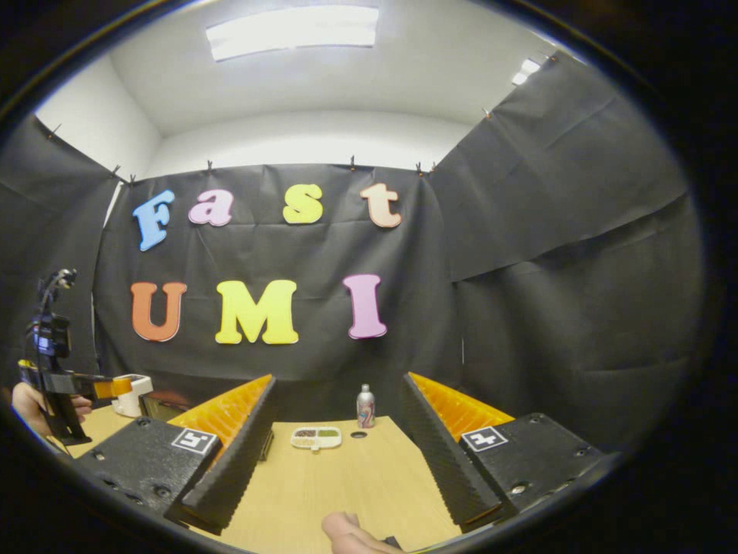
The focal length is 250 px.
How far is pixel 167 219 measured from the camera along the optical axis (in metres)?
0.86

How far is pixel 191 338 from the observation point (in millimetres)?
790

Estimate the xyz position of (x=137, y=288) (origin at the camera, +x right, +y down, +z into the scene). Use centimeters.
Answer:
(-102.6, 5.2, 74.2)

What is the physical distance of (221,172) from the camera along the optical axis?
100.7cm

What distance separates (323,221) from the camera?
110.2cm

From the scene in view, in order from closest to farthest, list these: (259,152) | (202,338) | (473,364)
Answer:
(202,338)
(473,364)
(259,152)

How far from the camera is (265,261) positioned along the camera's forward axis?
0.99m

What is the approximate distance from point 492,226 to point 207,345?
1.26 m

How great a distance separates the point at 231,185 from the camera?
3.323 feet

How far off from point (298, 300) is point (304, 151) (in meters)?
1.26

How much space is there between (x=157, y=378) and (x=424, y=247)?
1419mm

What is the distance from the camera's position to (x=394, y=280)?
109.2 cm

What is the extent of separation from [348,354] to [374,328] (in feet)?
0.53

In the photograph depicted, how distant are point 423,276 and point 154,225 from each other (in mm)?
1341

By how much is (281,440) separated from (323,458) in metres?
0.19

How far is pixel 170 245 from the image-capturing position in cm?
85.2

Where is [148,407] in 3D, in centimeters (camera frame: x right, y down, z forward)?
(-55.2, 39.0, 35.1)

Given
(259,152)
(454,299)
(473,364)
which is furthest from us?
(259,152)

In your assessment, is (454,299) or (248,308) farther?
(454,299)

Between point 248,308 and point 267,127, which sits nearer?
point 248,308

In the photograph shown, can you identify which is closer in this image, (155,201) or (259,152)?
(155,201)

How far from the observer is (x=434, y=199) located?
1.24 meters

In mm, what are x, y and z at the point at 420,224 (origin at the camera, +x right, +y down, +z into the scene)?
(262, -298, 1201)
